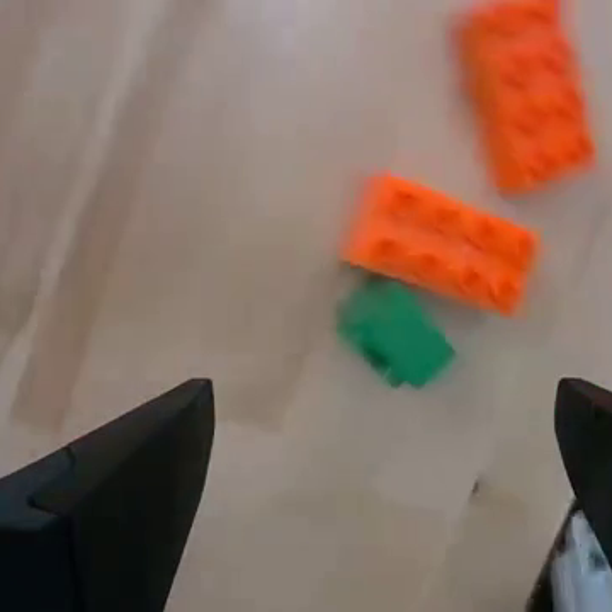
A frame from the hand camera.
grip width for the orange studded brick at <425, 238> = 1.2 in
true length of the green block at <388, 325> = 1.6 in
dist the orange studded brick at <425, 238> to the green block at <388, 325> = 1.2 in
